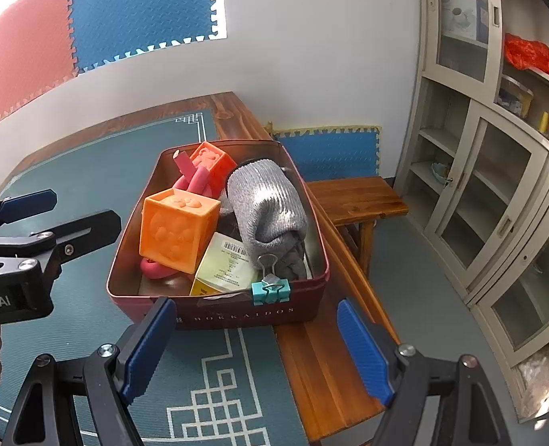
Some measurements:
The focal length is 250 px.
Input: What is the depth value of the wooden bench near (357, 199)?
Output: Roughly 85 cm from the viewpoint.
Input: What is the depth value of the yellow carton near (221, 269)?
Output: Roughly 18 cm from the viewpoint.
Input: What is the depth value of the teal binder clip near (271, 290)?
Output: Roughly 16 cm from the viewpoint.
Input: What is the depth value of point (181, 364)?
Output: Roughly 17 cm from the viewpoint.
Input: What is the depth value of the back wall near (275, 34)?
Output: Roughly 74 cm from the viewpoint.
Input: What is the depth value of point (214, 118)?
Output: Roughly 61 cm from the viewpoint.
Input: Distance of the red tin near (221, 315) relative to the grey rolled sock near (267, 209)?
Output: That's roughly 9 cm.
